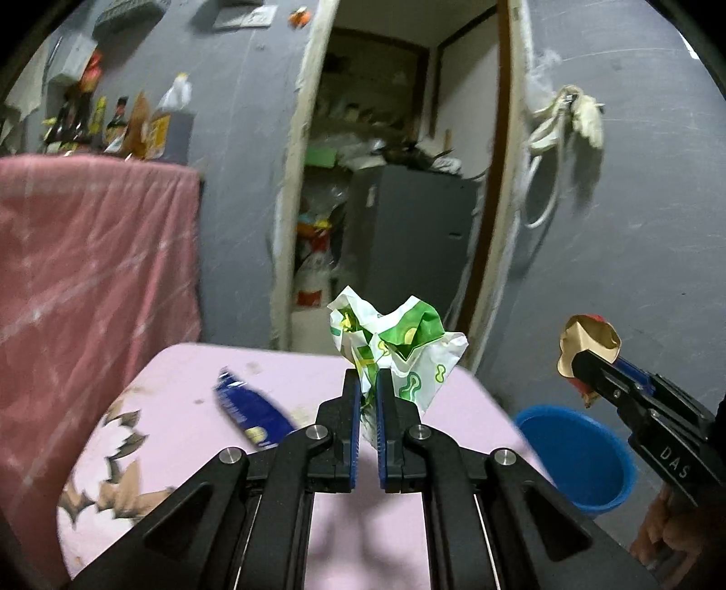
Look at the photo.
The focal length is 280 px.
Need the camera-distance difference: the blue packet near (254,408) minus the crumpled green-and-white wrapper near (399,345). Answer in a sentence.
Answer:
Compared with the crumpled green-and-white wrapper near (399,345), the blue packet near (254,408) is farther from the lens by 89 millimetres.
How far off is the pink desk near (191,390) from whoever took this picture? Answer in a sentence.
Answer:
The distance between the lens and the pink desk near (191,390) is 257 millimetres.
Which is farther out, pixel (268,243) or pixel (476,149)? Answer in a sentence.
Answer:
Ranking pixel (268,243) and pixel (476,149) by depth, the farther comes out as pixel (476,149).
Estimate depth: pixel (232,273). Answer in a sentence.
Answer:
From the viewpoint of this photo, pixel (232,273) is 693 millimetres away.
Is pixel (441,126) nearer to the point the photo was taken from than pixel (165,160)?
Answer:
nope
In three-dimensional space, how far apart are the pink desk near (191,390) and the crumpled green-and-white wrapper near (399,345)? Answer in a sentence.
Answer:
Measured point to point, the pink desk near (191,390) and the crumpled green-and-white wrapper near (399,345) are 255 millimetres apart.
